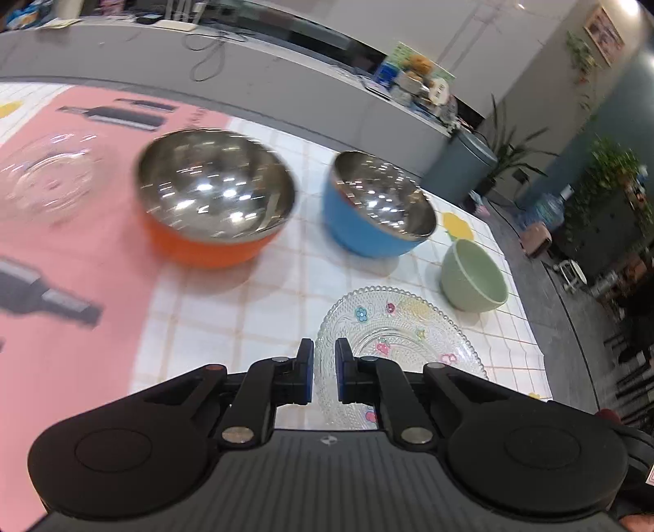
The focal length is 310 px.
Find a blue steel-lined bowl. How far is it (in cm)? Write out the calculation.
Location: (378, 204)
Endpoints: (323, 188), (434, 232)
Apparent size = √((434 − 323)² + (232 − 188)²) = 119 px
Actual size ≈ 12.2 cm
Distance = focal length × actual size ÷ apparent size = 310 × 12.2 ÷ 119 = 31.8 cm
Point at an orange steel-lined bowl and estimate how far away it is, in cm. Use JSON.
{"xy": [212, 201], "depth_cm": 24.0}
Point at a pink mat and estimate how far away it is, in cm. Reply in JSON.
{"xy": [82, 286], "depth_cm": 17.7}
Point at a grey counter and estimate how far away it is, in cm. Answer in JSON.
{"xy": [285, 94], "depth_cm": 122.2}
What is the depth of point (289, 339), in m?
0.237
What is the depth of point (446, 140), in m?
1.431
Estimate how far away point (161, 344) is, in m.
0.187
